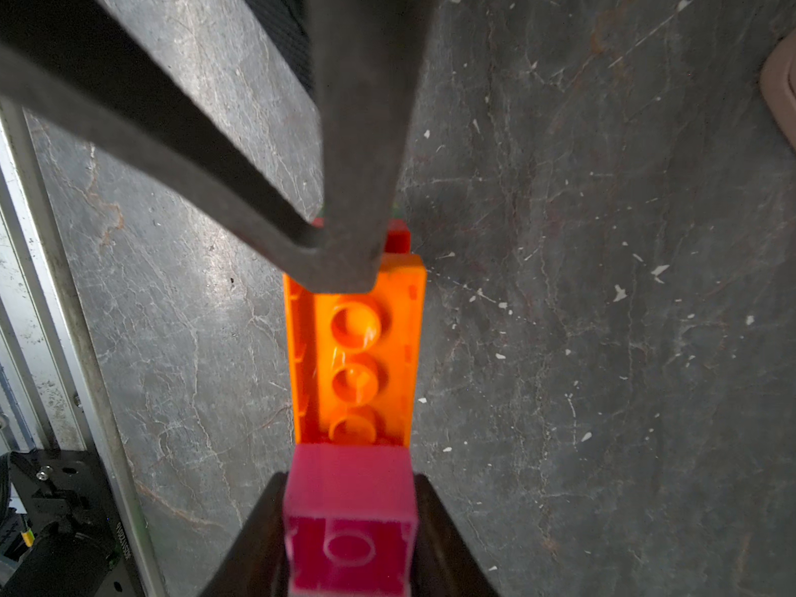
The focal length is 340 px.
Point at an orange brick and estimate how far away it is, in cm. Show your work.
Location: (354, 335)
Edge pixels: (288, 347), (418, 350)
Size in the image = √((418 - 288)² + (350 - 347)²) = 130 px
True size ≈ 3.1 cm
Distance = focal length · true size / size in the image = 340 · 3.1 / 130 = 8.1 cm
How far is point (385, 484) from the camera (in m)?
0.08
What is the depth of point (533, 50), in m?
0.17
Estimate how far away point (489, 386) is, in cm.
24.1
